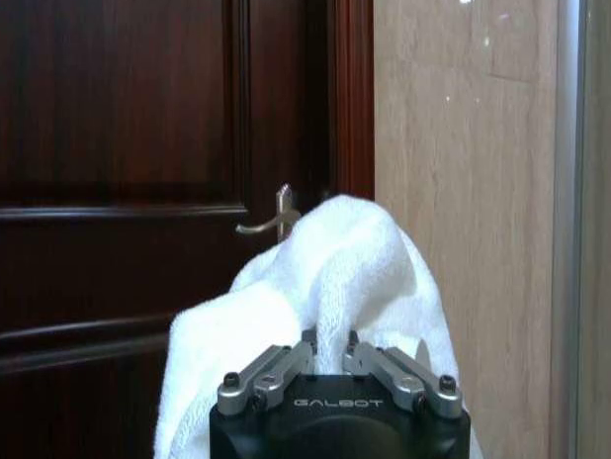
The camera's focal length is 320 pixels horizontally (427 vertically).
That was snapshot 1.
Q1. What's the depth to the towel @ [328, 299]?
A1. roughly 182 mm

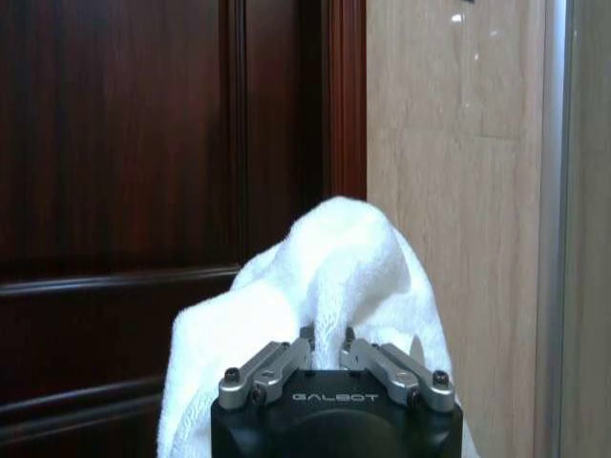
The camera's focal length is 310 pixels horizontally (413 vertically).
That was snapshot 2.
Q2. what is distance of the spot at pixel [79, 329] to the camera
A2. roughly 518 mm

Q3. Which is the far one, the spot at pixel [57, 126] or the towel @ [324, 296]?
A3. the spot at pixel [57, 126]

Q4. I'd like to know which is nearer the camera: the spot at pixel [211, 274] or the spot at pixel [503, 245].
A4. the spot at pixel [211, 274]

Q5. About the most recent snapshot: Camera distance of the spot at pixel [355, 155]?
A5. roughly 542 mm

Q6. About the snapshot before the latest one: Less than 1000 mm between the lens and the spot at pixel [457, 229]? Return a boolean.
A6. true

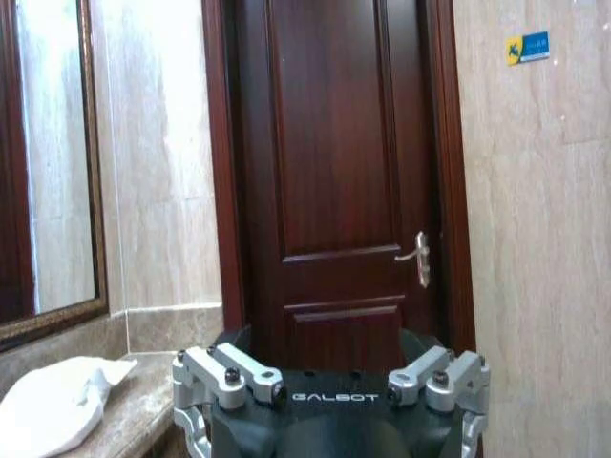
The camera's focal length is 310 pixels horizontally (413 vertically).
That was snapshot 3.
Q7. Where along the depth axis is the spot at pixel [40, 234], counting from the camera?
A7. roughly 1180 mm

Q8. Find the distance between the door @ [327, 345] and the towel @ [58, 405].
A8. roughly 788 mm

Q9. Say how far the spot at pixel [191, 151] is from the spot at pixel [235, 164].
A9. roughly 177 mm

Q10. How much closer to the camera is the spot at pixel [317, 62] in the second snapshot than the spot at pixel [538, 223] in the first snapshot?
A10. 150 mm

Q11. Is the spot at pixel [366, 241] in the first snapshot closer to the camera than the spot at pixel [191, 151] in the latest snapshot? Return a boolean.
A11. true

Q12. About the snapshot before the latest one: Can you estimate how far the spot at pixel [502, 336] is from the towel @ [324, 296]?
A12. roughly 703 mm

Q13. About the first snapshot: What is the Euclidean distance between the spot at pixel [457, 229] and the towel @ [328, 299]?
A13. roughly 543 mm

